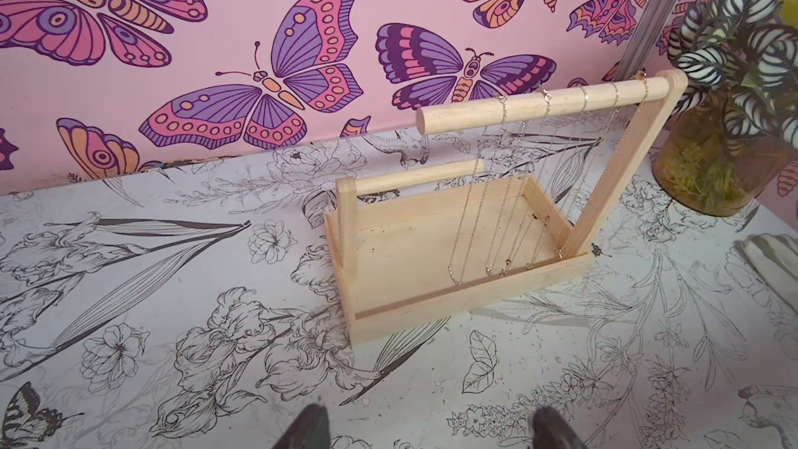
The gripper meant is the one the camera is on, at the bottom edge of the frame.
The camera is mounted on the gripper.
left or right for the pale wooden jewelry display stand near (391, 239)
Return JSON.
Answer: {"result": "left"}
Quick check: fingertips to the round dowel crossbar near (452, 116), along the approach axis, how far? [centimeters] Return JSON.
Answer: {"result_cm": 19.3}
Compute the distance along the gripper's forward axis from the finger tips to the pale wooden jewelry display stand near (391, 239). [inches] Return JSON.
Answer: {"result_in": 14.3}
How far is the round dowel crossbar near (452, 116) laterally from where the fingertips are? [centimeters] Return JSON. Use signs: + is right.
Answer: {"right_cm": 1.3}
